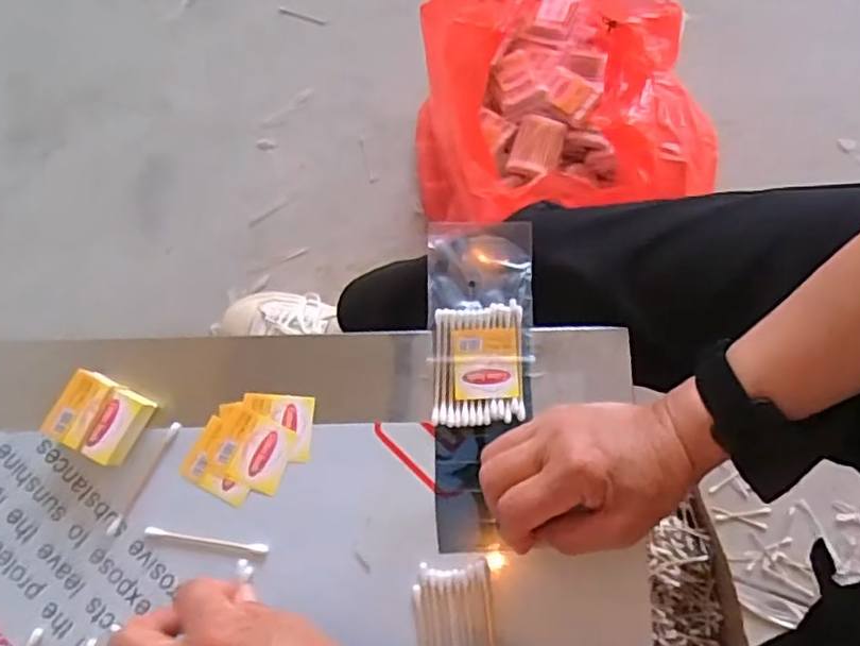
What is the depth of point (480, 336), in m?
0.414
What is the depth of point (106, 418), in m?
0.380
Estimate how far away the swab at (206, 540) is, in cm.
38.8
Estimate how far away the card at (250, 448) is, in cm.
40.1
